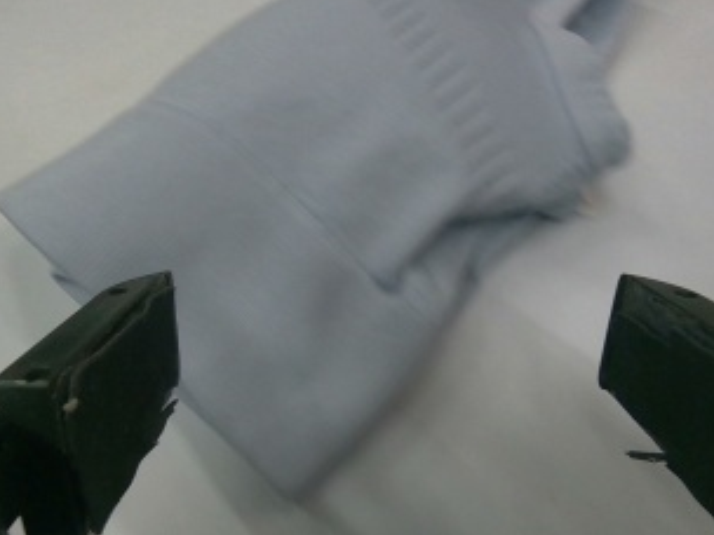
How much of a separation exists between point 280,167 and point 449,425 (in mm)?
91

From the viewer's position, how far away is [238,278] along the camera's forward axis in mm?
149

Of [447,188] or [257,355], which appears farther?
[447,188]

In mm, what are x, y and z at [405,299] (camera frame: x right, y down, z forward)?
(14, 10, 154)

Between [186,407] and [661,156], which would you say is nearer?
[186,407]

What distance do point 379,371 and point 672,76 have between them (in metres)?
0.205

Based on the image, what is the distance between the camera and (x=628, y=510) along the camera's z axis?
4.88 inches

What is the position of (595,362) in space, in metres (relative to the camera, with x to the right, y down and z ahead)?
(0.068, 0.027, 0.148)

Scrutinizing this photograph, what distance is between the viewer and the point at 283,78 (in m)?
0.167

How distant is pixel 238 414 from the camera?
0.439ft

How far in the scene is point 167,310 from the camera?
8.9 centimetres

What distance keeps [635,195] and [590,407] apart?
0.295ft

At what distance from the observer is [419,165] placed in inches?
6.55

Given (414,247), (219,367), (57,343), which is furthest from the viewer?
(414,247)

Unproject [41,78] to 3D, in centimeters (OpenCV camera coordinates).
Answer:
(-16.3, -9.8, 25.7)

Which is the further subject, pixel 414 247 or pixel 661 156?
pixel 661 156

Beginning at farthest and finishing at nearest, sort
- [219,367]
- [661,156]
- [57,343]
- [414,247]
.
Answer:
[661,156]
[414,247]
[219,367]
[57,343]

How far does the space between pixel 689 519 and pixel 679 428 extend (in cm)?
6.4

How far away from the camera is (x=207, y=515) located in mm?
125

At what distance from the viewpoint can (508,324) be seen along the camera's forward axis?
0.515 ft

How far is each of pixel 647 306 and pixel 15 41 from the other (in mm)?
343

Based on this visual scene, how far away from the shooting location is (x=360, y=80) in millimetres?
171
